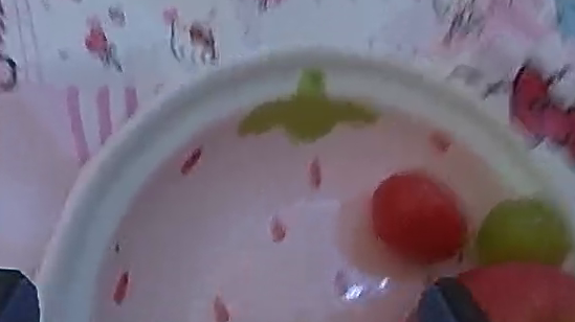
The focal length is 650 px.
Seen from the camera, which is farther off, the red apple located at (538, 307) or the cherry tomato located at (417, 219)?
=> cherry tomato
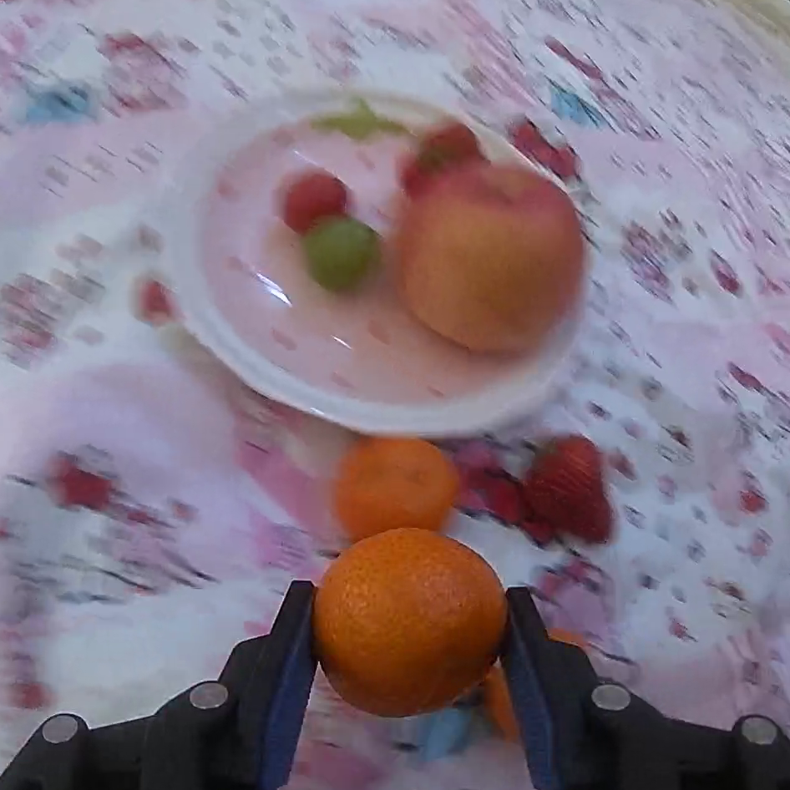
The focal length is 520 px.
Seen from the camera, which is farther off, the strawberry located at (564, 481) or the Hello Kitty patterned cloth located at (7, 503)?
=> strawberry
